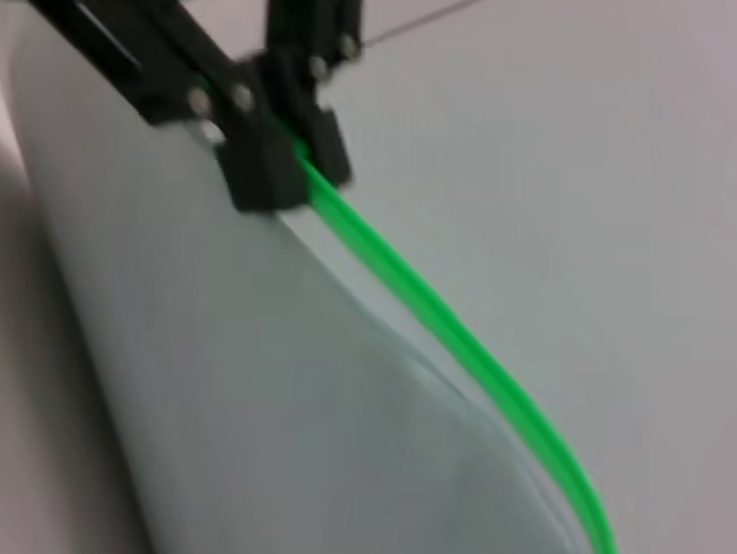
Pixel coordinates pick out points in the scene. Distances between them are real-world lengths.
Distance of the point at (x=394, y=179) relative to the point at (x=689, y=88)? 171 mm.
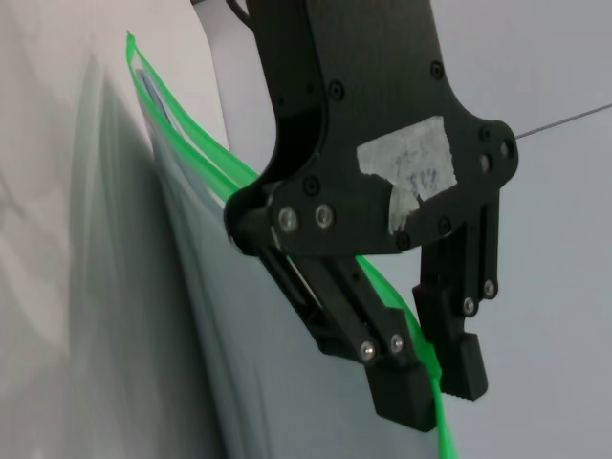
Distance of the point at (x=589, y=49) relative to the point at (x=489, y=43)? 86 mm.
